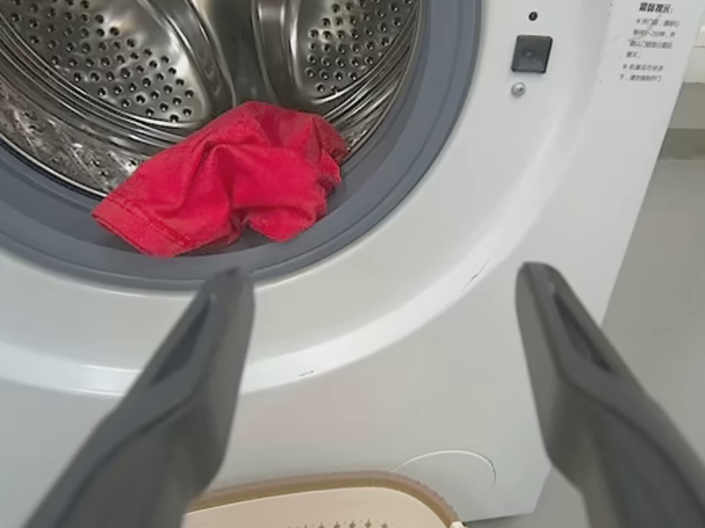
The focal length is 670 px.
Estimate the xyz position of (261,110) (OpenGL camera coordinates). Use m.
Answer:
(-0.060, 0.103, -0.446)

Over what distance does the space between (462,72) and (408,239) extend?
0.386 feet

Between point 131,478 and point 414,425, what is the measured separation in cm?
46.3

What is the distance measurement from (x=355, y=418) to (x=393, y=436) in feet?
0.128

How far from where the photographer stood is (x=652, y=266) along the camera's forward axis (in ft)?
3.341

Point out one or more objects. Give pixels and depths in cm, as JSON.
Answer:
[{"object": "steel drum", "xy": [121, 7], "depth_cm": 67.2}]

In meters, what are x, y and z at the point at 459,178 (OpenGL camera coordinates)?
(0.068, 0.054, -0.414)

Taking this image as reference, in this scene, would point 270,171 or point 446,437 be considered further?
point 446,437

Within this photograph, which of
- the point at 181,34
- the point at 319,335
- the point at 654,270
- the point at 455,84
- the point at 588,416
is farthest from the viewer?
the point at 654,270

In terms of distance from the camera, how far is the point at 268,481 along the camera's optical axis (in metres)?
0.530

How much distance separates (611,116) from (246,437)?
334 mm

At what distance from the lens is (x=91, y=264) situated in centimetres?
41.8

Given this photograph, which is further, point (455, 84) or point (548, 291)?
point (455, 84)

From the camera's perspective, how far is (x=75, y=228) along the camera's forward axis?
41.6 cm

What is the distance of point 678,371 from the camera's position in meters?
0.831

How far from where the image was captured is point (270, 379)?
0.473 meters

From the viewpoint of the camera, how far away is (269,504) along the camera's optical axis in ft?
1.682

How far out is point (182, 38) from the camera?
2.255 ft
